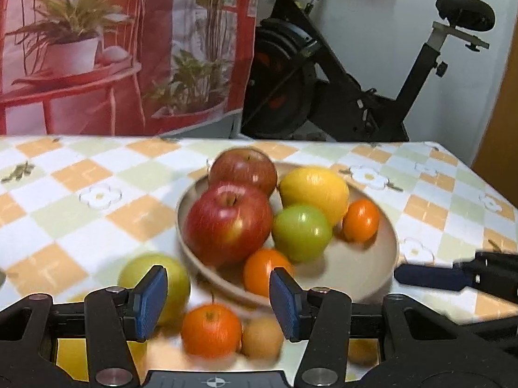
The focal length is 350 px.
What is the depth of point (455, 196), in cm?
39.3
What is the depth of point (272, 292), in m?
0.142
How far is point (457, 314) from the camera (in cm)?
23.1
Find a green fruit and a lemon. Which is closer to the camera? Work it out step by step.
Green fruit: at (302, 231), depth ~ 25.4 cm
Lemon: at (318, 186), depth ~ 28.7 cm
Depths: 25.4 < 28.7
Closer to the camera: green fruit
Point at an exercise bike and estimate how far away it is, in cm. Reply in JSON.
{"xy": [284, 96], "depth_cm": 132.2}
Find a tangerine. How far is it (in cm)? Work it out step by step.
Position in the image: (212, 330)
Endpoints: (181, 325), (241, 336)
Span in the image = sqrt((241 - 181)**2 + (336 - 325)**2) = 61 px
True span ~ 3.6 cm
Distance from the camera = focal length * true span / span in the image = 350 * 3.6 / 61 = 20.7 cm
